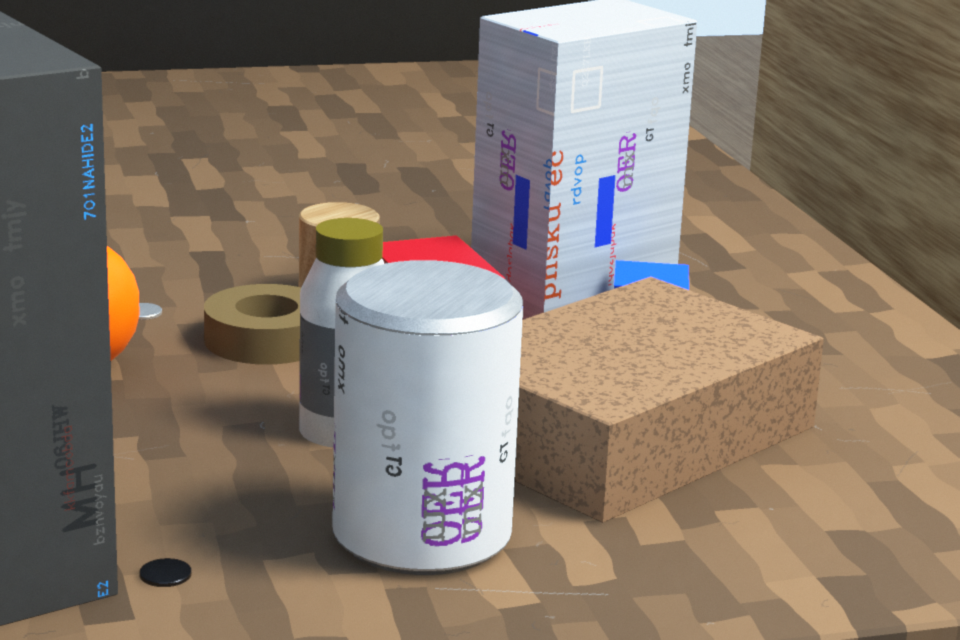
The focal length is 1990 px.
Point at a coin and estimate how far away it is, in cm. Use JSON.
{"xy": [165, 572], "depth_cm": 78.5}
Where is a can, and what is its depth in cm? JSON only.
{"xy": [425, 415], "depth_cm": 76.5}
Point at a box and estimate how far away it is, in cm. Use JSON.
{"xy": [580, 145], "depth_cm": 100.3}
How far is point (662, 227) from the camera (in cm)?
106.0
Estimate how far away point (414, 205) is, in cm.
123.2
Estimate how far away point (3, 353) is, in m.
0.708
